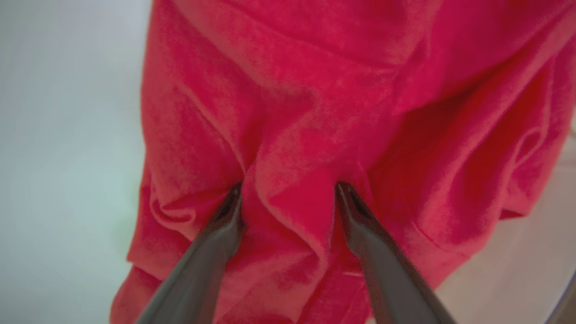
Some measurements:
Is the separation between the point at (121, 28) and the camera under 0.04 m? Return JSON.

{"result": false}

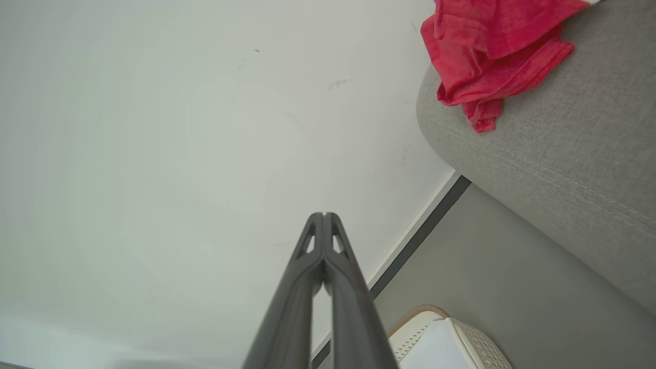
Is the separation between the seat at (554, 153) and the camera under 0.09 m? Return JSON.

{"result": false}

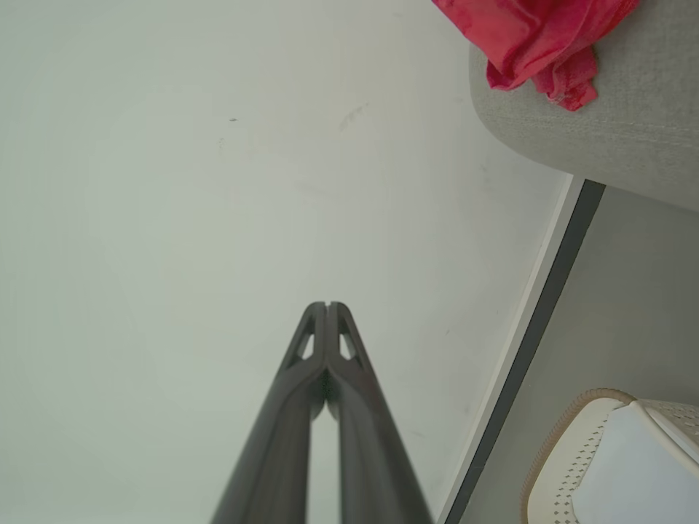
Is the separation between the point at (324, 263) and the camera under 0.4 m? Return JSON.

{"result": false}

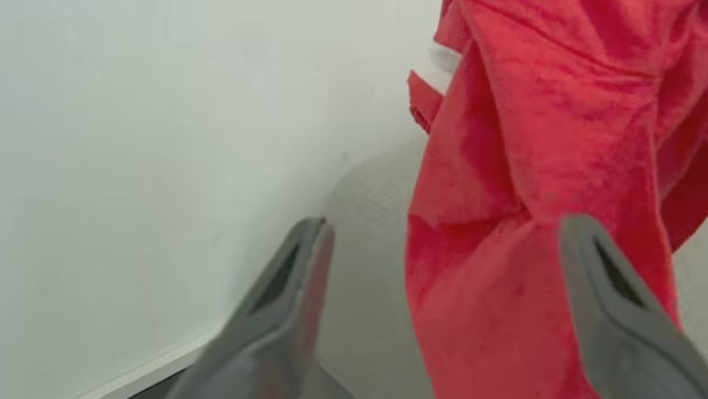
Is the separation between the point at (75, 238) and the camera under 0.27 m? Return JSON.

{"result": false}

